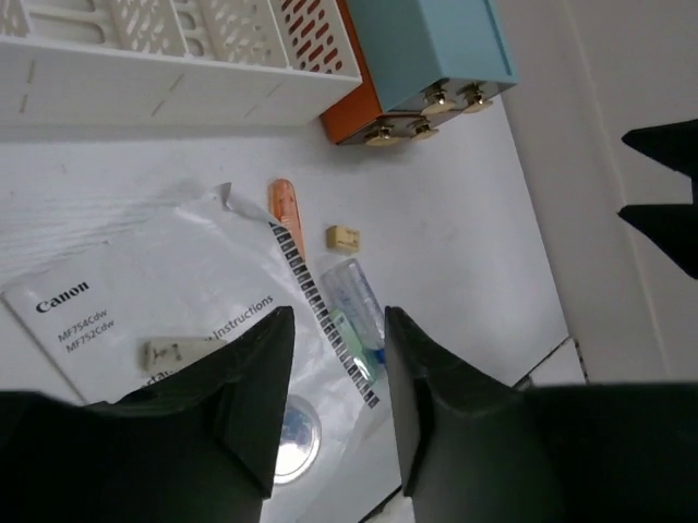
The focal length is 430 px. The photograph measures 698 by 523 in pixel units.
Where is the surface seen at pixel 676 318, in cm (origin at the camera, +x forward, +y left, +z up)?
(68.2, -52.5, -8.3)

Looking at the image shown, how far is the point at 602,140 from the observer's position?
70.2cm

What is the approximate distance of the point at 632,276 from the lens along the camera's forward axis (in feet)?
2.340

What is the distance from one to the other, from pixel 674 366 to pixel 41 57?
0.885 metres

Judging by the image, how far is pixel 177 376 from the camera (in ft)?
0.280

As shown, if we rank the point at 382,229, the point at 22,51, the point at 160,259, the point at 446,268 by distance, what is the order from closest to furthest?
the point at 22,51 < the point at 160,259 < the point at 382,229 < the point at 446,268

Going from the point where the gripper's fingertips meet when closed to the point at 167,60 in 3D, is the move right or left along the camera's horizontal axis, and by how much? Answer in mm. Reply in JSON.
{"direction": "left", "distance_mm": 104}

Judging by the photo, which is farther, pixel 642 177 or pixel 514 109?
pixel 514 109

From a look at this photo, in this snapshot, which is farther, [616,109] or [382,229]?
[616,109]

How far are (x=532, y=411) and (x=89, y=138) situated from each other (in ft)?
1.142

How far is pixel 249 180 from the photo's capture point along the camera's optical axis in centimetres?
38.2

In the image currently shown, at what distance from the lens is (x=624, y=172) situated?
2.267ft

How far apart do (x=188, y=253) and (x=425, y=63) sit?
0.250 m

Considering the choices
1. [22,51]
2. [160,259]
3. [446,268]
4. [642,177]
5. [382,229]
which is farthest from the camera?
[642,177]

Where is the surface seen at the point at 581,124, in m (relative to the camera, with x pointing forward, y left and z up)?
(0.719, -0.391, 0.243)

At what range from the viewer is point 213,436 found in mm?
67

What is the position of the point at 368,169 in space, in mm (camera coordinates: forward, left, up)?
(493, -19, 113)

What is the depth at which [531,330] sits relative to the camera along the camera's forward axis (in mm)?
681

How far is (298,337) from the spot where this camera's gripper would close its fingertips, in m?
0.227

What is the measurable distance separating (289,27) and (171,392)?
432 millimetres

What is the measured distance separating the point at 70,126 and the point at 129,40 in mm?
77

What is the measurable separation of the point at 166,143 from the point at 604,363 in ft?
2.609

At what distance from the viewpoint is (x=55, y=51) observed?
8.49 inches

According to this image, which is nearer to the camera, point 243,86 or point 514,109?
point 243,86

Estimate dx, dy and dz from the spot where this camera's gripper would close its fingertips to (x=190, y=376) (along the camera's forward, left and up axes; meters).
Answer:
(-0.065, 0.026, -0.005)

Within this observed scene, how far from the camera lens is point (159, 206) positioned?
12.68 inches

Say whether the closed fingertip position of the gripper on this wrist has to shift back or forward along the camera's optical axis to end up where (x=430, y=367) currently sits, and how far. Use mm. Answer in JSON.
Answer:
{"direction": "back", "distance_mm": 61}
